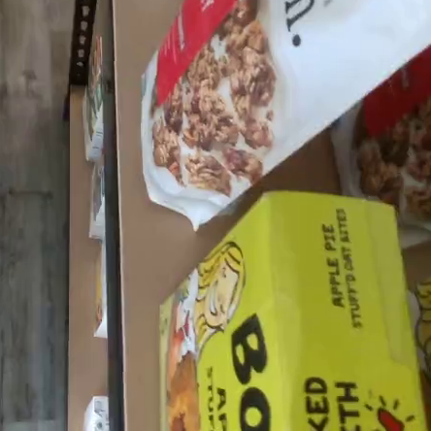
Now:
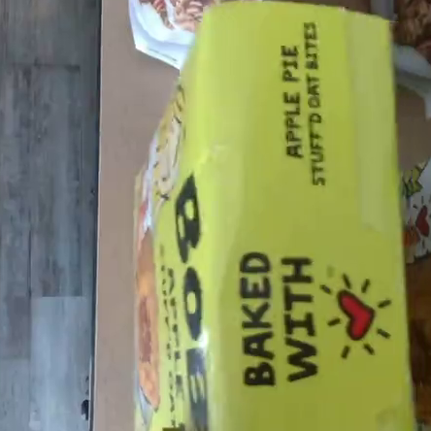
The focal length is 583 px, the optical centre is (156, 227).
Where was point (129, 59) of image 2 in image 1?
[144, 208]
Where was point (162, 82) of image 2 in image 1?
[173, 225]
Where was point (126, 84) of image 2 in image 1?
[143, 229]
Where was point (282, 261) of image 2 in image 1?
[336, 385]
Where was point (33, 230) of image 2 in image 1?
[6, 353]
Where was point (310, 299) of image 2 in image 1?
[357, 414]
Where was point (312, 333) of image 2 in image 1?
out of view
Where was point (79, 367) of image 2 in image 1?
out of view
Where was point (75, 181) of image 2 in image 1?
[48, 301]
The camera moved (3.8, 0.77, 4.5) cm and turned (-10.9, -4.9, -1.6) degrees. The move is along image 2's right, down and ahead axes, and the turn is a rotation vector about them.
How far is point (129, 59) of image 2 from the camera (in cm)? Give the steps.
Same point in image 1: (144, 208)
Lens distortion: small
Corrected for the turn = (144, 208) rotated by (10.9, 4.9, 1.6) degrees = (197, 95)
Shift in x = 197 − 129 = 68 px
Pixels from centre = 197 − 156 = 41 px
Depth = (focal length × move right − pixels from centre × move ahead) / shift = (583 × 3.8 − 41 × 4.5) / 68 = (2215.4 − 184.5) / 68 = 2030.9 / 68 = 29.9 cm
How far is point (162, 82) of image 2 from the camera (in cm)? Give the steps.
Same point in image 1: (173, 225)
Lens distortion: small
Corrected for the turn = (173, 225) rotated by (10.9, 4.9, 1.6) degrees = (226, 113)
Shift in x = 226 − 162 = 64 px
Pixels from centre = 226 − 156 = 70 px
Depth = (focal length × move right − pixels from centre × move ahead) / shift = (583 × 3.8 − 70 × 4.5) / 64 = (2215.4 − 315) / 64 = 1900.4 / 64 = 29.7 cm
